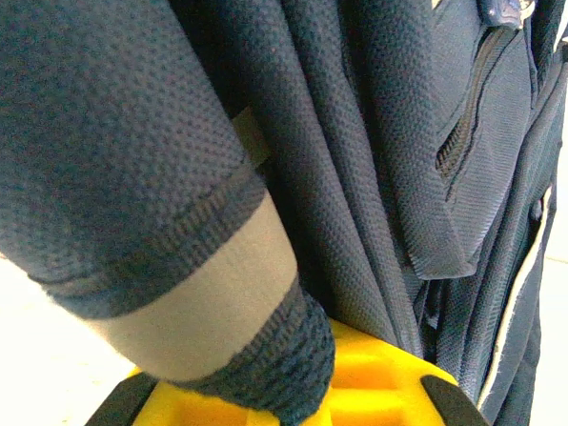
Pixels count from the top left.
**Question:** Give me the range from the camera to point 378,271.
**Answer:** about 81 mm

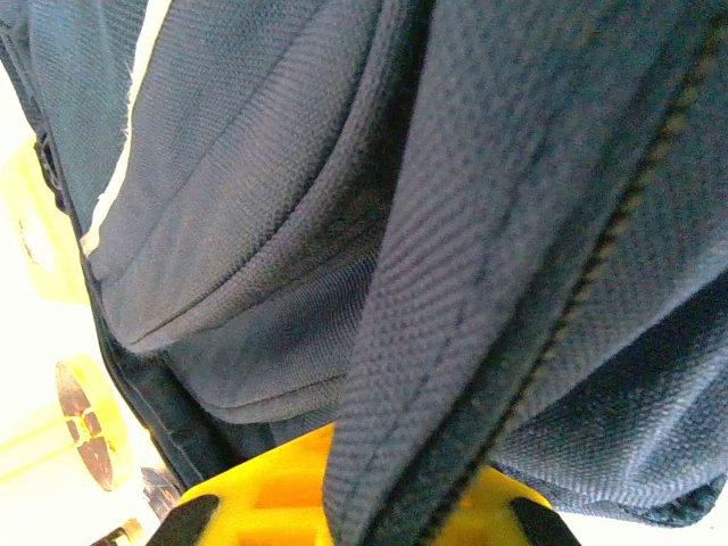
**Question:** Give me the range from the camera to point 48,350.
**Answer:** about 598 mm

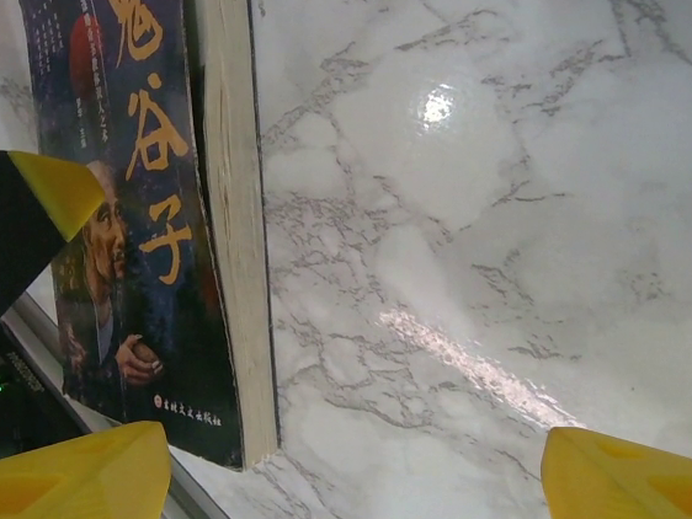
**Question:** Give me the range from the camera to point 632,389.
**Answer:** about 110 mm

